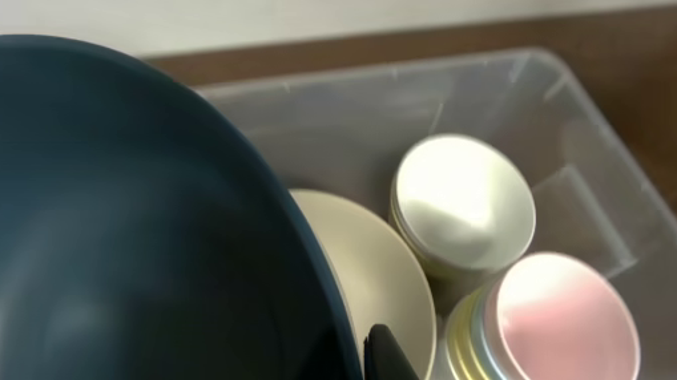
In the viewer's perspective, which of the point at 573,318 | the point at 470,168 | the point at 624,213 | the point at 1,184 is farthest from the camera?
the point at 470,168

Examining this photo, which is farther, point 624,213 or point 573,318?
point 624,213

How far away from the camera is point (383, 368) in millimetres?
71

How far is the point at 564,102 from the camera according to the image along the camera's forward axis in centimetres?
34.6

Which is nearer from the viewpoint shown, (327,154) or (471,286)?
(471,286)

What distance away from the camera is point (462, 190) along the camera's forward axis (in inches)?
13.90

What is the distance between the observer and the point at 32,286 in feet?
0.493

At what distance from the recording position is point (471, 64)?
0.326 metres

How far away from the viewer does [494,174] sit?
0.363 metres

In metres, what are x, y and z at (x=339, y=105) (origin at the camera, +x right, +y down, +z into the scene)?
(0.001, -0.060, 0.309)

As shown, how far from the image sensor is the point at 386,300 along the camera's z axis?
0.286 metres

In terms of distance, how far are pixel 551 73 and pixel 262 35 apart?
11.54 inches

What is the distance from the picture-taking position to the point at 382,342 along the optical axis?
0.266ft

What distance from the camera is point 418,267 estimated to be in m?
0.282

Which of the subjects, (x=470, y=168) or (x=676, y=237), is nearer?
(x=676, y=237)

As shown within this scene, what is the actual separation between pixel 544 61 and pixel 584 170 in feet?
0.310

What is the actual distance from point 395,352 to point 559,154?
1.088 feet

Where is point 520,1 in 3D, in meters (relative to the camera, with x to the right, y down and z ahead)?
(0.248, -0.256, 0.582)

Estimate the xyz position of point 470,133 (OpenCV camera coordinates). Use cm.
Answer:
(12.3, -5.3, 40.2)

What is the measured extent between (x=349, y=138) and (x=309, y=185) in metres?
0.063

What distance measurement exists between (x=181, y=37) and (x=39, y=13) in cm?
11.8

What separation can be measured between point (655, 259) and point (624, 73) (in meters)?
0.422

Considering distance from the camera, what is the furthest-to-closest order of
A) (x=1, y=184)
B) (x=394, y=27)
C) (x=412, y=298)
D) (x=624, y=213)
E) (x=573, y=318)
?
(x=394, y=27) > (x=624, y=213) > (x=412, y=298) > (x=573, y=318) > (x=1, y=184)
